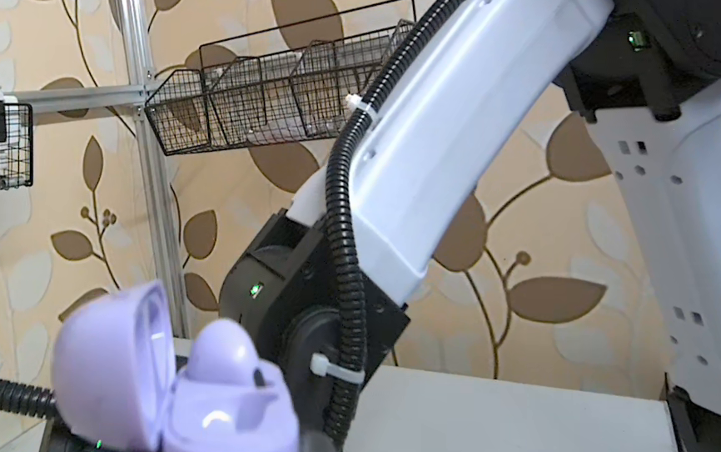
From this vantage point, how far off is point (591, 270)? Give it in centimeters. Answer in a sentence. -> The distance between the lens and point (591, 270) is 76.9cm.
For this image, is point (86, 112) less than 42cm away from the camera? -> No.
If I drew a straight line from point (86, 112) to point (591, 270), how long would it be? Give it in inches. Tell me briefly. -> Straight-line distance, point (86, 112) to point (591, 270): 29.2in.
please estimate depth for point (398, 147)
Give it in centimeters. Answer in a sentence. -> The camera sees point (398, 147) at a depth of 25.5cm.
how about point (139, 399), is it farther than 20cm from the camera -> No.
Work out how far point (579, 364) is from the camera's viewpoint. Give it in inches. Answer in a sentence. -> Measured from the camera, point (579, 364) is 31.5in away.
